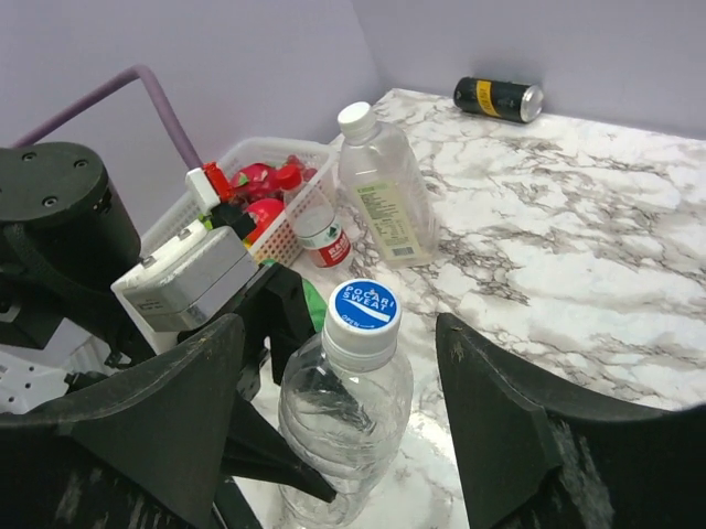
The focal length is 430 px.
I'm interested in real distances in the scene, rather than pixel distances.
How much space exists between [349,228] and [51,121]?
0.460 meters

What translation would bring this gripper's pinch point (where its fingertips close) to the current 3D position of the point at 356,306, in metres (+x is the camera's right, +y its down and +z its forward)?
(0.006, -0.004, 0.017)

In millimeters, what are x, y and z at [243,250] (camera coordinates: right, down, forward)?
(-48, -7, 184)

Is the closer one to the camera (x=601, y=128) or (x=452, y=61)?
(x=601, y=128)

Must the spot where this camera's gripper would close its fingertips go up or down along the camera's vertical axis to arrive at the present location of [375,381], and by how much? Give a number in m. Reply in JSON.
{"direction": "down", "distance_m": 0.029}

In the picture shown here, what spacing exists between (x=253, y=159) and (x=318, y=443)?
69.3cm

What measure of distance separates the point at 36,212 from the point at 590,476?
0.227m

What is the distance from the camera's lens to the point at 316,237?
0.588 metres

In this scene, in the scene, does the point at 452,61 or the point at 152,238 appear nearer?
the point at 152,238

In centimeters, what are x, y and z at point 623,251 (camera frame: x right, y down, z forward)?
(30.9, -1.7, 49.6)

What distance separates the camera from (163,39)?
0.672 meters

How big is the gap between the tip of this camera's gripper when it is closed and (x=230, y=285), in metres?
0.055

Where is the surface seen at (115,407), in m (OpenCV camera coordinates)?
(-0.041, 0.024, 0.073)

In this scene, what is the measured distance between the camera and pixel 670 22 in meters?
0.495

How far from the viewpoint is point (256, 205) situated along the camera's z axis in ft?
2.123

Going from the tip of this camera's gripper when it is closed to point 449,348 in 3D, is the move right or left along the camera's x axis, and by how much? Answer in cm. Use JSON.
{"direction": "right", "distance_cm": 3.3}

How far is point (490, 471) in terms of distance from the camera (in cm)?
8.9

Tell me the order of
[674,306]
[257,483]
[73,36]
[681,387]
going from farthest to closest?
[73,36] > [257,483] > [674,306] > [681,387]

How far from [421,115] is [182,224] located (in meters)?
0.491

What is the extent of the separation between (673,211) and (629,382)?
23.1 cm

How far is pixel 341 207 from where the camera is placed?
2.446ft

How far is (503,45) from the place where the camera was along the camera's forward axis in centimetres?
68.0

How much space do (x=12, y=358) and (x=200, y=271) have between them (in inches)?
17.03

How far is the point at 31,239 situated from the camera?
0.195m

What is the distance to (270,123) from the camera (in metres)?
0.845

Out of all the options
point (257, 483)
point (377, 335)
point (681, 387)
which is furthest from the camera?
point (257, 483)

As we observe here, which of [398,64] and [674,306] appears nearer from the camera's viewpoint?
[674,306]
